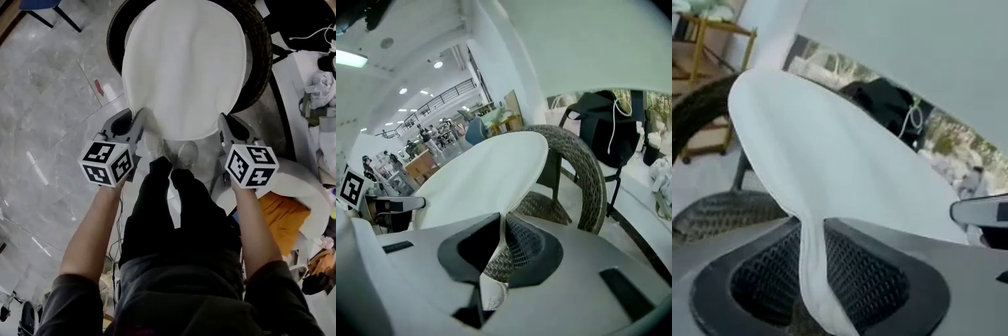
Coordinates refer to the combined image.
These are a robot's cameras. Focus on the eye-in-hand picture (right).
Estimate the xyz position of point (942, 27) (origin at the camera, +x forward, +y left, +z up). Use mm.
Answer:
(715, -486, 595)

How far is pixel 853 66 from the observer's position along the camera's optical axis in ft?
3.517

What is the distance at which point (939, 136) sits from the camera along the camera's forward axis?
1.177 metres

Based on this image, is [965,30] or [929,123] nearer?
[965,30]

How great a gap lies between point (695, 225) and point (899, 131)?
0.650m

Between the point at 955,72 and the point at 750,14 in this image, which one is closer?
the point at 955,72

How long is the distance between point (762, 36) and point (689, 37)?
93.4 centimetres

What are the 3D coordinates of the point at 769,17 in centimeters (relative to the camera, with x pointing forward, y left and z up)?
(85.1, 37.8, 82.3)

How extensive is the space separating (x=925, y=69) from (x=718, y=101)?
2.827 feet

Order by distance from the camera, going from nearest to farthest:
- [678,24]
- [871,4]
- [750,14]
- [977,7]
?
1. [977,7]
2. [871,4]
3. [750,14]
4. [678,24]

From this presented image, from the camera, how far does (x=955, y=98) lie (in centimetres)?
80.9

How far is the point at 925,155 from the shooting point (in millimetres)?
954

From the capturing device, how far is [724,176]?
2.907 feet

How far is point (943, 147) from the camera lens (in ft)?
3.928

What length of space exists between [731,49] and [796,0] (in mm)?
563

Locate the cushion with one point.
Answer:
[818, 155]

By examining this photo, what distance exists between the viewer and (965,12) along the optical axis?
0.649m

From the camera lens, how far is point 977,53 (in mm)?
699
